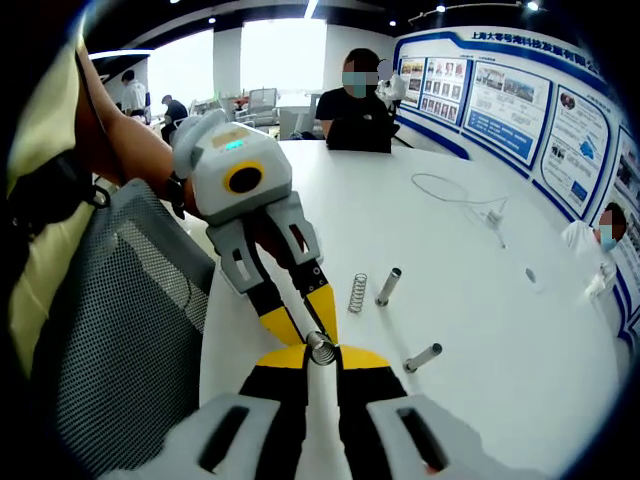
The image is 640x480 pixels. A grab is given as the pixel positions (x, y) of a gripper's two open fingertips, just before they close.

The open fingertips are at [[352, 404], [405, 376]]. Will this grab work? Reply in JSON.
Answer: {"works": false, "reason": "misses"}

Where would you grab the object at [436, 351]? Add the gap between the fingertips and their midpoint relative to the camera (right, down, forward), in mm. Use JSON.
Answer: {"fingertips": [[419, 333], [424, 386]], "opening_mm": 57, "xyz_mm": [95, 108, 165]}

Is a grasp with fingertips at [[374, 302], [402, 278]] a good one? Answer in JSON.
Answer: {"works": true}

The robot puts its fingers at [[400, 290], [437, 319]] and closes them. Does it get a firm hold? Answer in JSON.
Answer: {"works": false, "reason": "finger_hits_object"}

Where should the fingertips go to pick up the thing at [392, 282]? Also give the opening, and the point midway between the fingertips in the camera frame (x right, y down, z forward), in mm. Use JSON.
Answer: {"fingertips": [[370, 274], [406, 305]], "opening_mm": 55, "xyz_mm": [72, 48, 226]}

